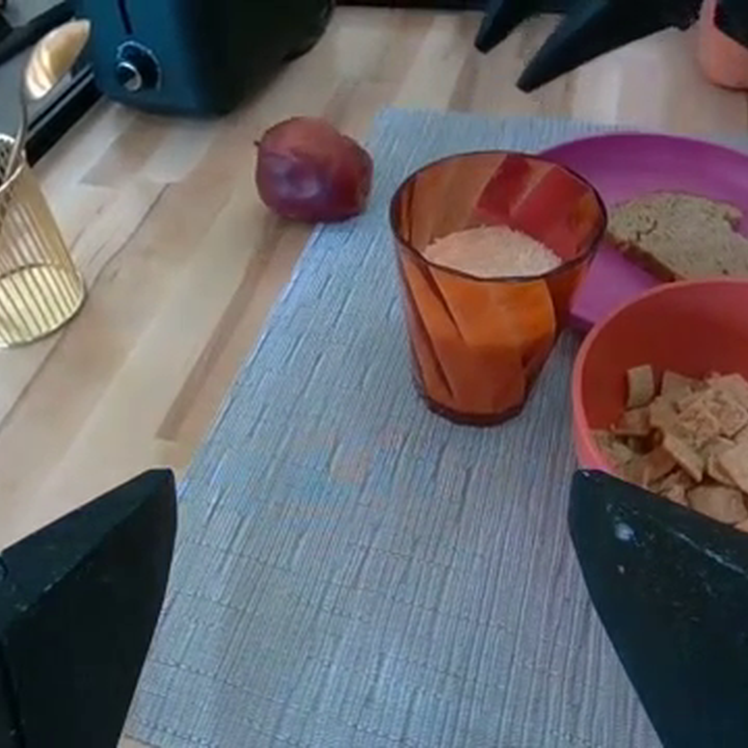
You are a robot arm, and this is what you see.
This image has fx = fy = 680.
Q1. Width of the orange-tinted cup located at (485,323) please. Report lengths in inches.
A1. 3.1 in.

Q2. What's the real length of the orange-tinted cup located at (485,323), longest dimension in inches?
A2. 5.0 in.

Q3. Find the distance between the orange-tinted cup located at (485,323) and the camera. Report lengths in inches.
A3. 11.0 in.

